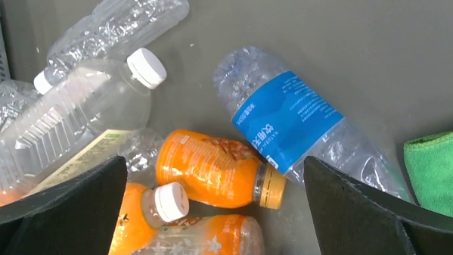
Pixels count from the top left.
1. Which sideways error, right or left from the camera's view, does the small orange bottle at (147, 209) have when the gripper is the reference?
Left
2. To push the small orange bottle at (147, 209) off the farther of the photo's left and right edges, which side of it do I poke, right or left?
Left
